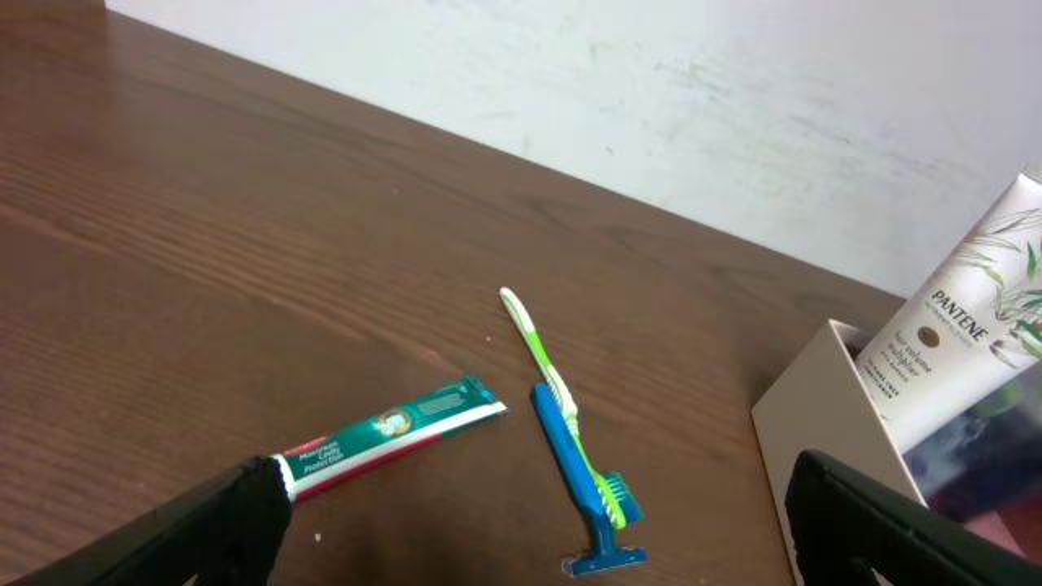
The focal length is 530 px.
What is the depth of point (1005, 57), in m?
0.477
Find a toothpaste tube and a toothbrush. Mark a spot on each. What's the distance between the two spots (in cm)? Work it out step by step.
Toothpaste tube: at (342, 454), depth ≈ 23.7 cm
Toothbrush: at (616, 497), depth ≈ 27.5 cm
Difference in the image plane ≈ 13.4 cm
Depth difference = 27.5 − 23.7 = 3.8 cm
Straight-line distance = √(difference in the image plane² + depth difference²) = √(13.4² + 3.8²) = 13.9 cm
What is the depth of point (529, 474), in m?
0.283
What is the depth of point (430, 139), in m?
0.567
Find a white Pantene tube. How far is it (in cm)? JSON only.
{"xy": [961, 339], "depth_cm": 24.9}
